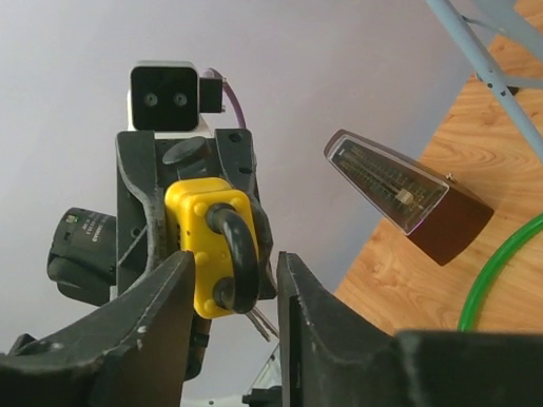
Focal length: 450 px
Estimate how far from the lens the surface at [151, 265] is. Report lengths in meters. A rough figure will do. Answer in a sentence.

From the lens, the surface at [151, 265] is about 0.16 meters away.

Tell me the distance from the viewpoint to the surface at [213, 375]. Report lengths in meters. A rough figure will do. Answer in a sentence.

From the viewpoint of this photo, the surface at [213, 375] is 0.81 meters away.

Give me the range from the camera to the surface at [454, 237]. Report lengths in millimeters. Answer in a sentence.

Relative to the camera, the surface at [454, 237] sits at a depth of 558 millimeters.

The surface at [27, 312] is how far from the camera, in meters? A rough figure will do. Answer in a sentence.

The depth of the surface at [27, 312] is 0.70 meters.

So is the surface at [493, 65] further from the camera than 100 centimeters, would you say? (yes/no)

No

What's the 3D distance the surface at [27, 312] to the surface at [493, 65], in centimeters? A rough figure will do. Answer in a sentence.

Between the surface at [27, 312] and the surface at [493, 65], the distance is 73 centimeters.

